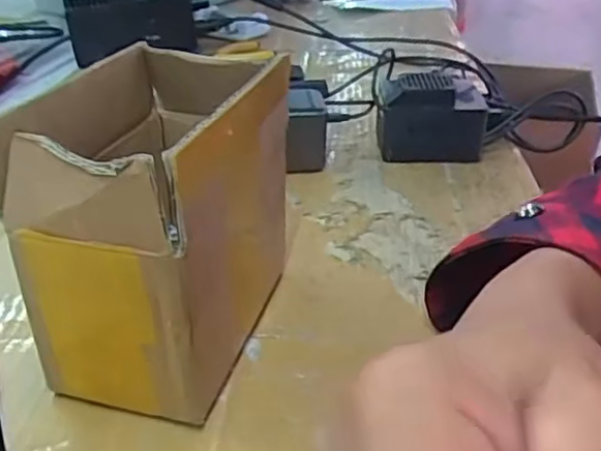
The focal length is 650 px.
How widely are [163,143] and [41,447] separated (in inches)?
6.53

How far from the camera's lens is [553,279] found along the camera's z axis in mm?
224

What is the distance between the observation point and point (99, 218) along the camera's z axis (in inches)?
8.87

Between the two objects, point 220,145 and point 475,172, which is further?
point 475,172

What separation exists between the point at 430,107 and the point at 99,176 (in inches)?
12.74

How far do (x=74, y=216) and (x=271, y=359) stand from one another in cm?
12.7

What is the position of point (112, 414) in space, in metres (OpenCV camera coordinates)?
(-0.082, 0.082, 0.281)

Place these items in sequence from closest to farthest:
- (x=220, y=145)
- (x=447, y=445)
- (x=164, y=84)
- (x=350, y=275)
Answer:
(x=447, y=445) → (x=220, y=145) → (x=164, y=84) → (x=350, y=275)

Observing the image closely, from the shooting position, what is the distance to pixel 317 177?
1.578 feet

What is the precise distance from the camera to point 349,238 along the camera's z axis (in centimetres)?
40.8

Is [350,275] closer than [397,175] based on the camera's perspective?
Yes

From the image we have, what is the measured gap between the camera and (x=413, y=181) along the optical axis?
0.482 metres

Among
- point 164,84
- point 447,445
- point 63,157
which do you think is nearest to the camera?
point 447,445

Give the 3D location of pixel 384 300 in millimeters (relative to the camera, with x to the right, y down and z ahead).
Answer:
(45, 40, 354)

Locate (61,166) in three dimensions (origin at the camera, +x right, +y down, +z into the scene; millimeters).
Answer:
(-83, -21, 223)

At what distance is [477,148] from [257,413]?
30.6cm

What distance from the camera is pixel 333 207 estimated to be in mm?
442

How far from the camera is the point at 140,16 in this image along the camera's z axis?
70.3 centimetres

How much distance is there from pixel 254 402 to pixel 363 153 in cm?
27.8

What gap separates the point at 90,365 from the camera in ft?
0.896

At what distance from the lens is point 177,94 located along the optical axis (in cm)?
33.7

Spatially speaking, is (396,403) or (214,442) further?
(214,442)

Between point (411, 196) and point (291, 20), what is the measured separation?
373mm
